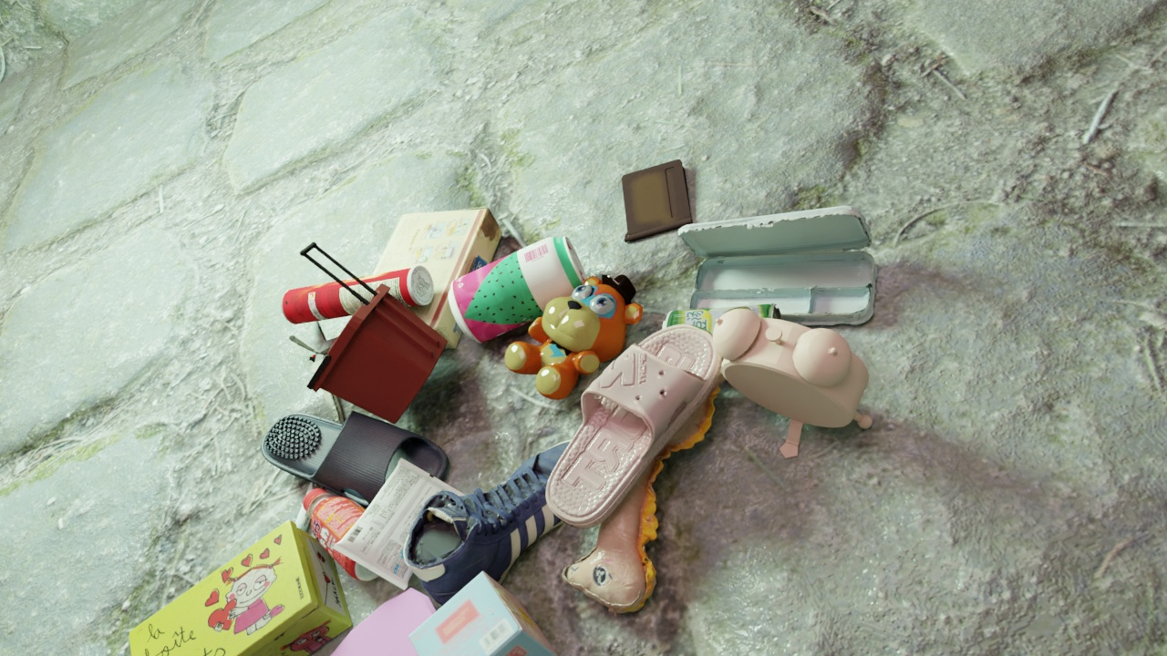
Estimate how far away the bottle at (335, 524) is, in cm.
95.9
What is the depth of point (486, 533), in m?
0.82
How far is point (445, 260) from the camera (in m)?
1.14
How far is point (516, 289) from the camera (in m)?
1.02
